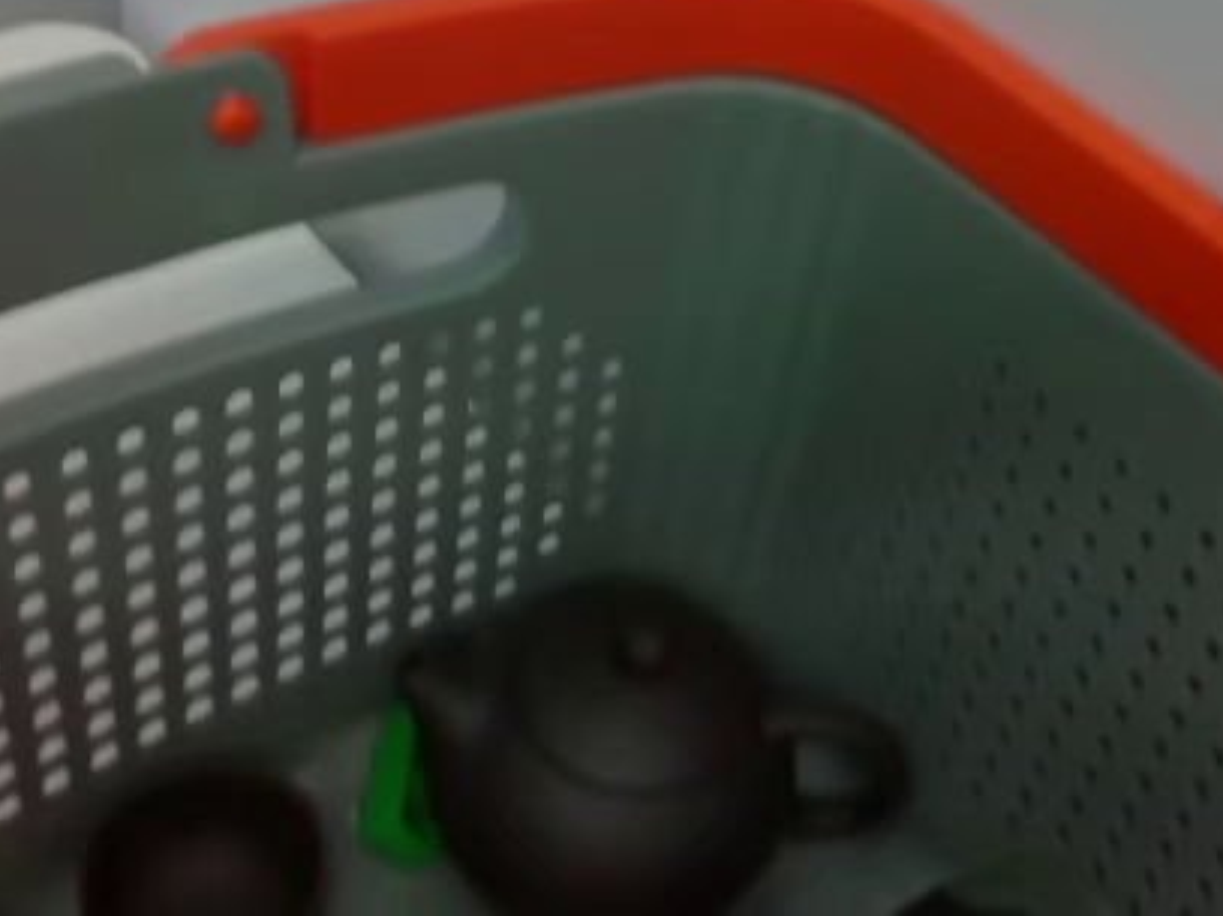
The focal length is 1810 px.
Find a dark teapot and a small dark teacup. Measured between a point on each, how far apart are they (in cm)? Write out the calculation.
Dark teapot: pixel (614, 752), depth ~ 38.5 cm
Small dark teacup: pixel (205, 854), depth ~ 38.7 cm
Offset across the image ~ 8.9 cm
Depth offset = 38.7 - 38.5 = 0.2 cm
Distance = sqrt(offset across the image**2 + depth offset**2) = sqrt(8.9**2 + 0.2**2) = 8.9 cm
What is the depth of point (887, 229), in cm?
35.9
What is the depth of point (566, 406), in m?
0.391
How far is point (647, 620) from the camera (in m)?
0.409
